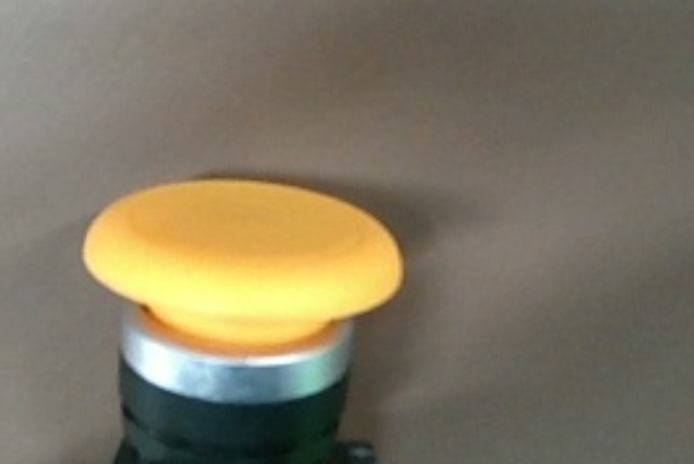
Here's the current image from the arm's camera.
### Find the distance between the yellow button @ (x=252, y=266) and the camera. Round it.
5 in

